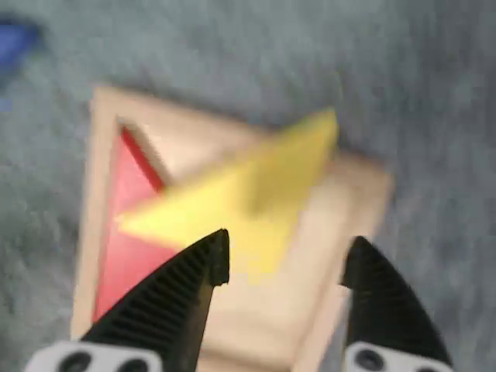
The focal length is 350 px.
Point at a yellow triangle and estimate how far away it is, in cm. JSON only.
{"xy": [253, 195], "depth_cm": 15.0}
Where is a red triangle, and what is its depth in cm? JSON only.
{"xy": [129, 259], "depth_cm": 16.3}
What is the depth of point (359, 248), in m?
0.115
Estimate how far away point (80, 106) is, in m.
0.149
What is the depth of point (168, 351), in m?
0.078
